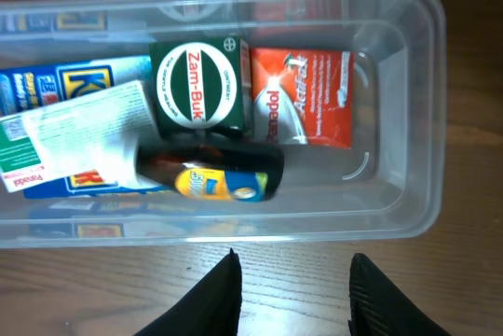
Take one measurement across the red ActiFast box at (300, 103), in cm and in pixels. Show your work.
Real size ≈ 6.9 cm
Opposite edges: (299, 144), (303, 50)
Size in the image = sqrt((303 - 299)^2 + (144 - 50)^2) = 94 px
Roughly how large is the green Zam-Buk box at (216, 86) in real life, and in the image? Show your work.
Real size ≈ 6.4 cm
Opposite edges: (157, 90), (250, 85)
Size in the image = sqrt((250 - 157)^2 + (90 - 85)^2) = 93 px
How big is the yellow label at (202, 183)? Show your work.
Real size ≈ 3.6 cm
Opposite edges: (175, 181), (226, 185)
Size in the image = sqrt((226 - 175)^2 + (185 - 181)^2) = 51 px
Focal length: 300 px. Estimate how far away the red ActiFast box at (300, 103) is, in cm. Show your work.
Depth = focal length * real size / size in the image = 300 * 6.9 / 94 = 22.0 cm
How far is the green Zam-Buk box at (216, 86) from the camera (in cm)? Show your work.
Depth = focal length * real size / size in the image = 300 * 6.4 / 93 = 20.6 cm
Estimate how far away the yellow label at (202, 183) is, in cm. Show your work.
Depth = focal length * real size / size in the image = 300 * 3.6 / 51 = 21.2 cm
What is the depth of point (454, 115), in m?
0.261
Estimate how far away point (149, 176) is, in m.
0.216
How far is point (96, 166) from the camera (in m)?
0.217
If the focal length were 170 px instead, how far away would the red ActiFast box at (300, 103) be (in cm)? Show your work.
Depth = focal length * real size / size in the image = 170 * 6.9 / 94 = 12.5 cm
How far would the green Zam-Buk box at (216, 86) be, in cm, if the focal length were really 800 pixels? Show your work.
Depth = focal length * real size / size in the image = 800 * 6.4 / 93 = 55.1 cm
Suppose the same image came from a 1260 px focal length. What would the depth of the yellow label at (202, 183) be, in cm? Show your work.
Depth = focal length * real size / size in the image = 1260 * 3.6 / 51 = 88.9 cm
